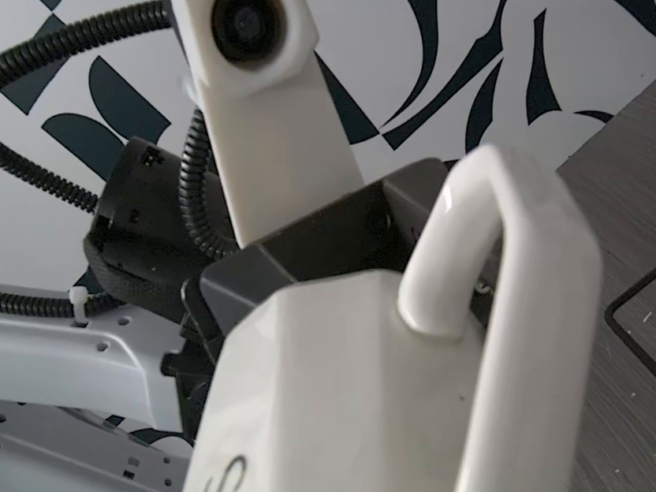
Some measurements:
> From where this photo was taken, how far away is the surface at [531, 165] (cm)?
7.8 centimeters
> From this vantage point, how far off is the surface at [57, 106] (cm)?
59.7 centimeters
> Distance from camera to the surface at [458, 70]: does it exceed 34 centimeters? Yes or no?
Yes
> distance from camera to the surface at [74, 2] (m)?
0.564 meters
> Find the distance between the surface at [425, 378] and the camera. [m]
0.078 meters
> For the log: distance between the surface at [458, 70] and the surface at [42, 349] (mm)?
514 millimeters
